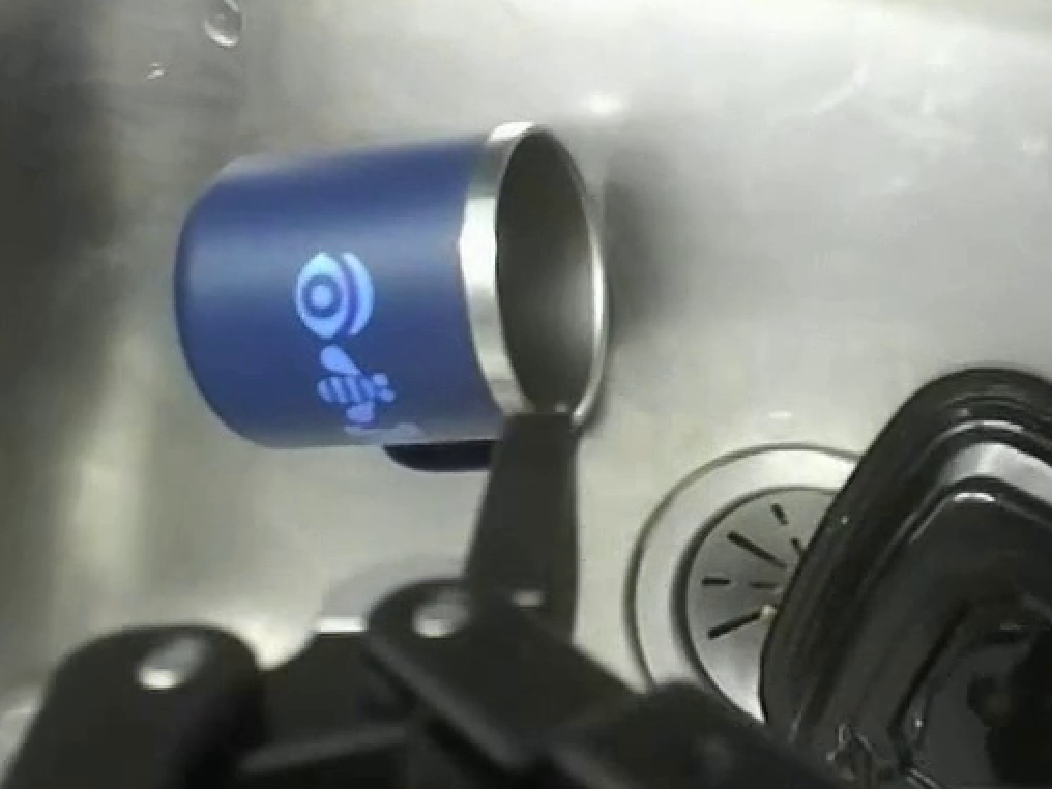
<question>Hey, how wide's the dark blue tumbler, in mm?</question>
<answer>86</answer>
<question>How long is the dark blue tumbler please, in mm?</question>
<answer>125</answer>
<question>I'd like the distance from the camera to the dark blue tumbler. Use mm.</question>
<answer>424</answer>
